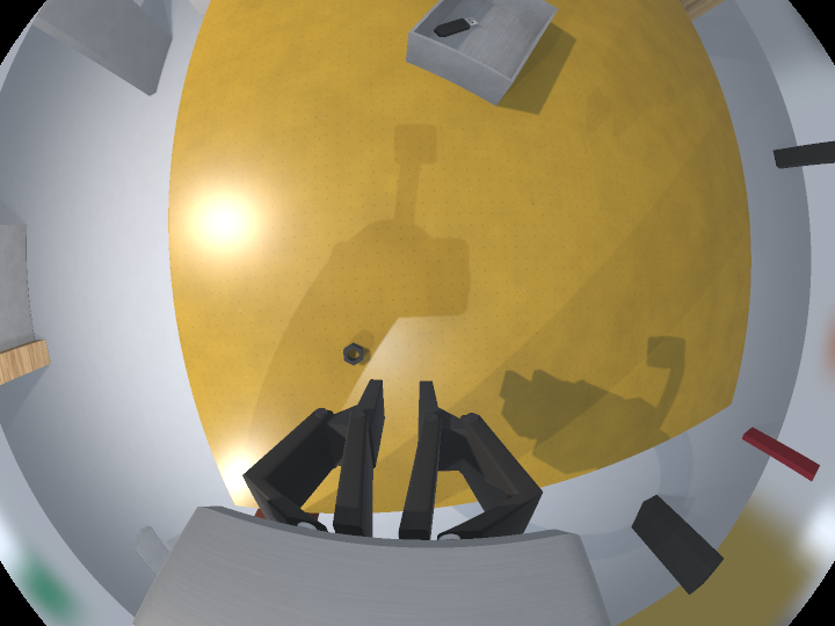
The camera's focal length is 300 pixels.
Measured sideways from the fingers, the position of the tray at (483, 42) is 7.0 centimetres to the right.
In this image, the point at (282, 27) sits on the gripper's left.
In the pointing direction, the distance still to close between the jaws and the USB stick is 16.7 centimetres.
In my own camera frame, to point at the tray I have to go up.
